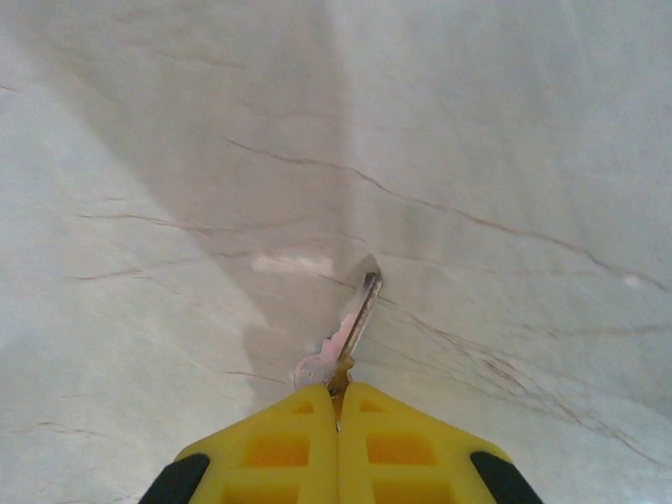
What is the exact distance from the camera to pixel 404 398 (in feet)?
0.313

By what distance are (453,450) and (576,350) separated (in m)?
0.034

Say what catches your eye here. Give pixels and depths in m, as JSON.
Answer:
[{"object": "key", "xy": [352, 331], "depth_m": 0.090}]

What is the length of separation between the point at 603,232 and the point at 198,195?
7.9 centimetres

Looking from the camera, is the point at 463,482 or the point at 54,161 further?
the point at 54,161

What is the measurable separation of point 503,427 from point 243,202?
75mm

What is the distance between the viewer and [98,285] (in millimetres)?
114

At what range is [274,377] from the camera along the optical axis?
0.349 ft

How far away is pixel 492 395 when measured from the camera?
0.088 metres

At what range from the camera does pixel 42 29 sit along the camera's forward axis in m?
0.088

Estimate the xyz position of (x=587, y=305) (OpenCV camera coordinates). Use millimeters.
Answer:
(46, 9, 74)

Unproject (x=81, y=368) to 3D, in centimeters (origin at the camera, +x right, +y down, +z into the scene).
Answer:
(-8.1, 3.7, 13.2)

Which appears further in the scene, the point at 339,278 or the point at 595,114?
the point at 339,278

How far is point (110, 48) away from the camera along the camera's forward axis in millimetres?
84

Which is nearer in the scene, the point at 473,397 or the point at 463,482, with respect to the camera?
the point at 463,482

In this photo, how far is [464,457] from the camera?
62 mm

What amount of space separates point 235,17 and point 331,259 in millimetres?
49

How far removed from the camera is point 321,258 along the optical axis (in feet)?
0.288
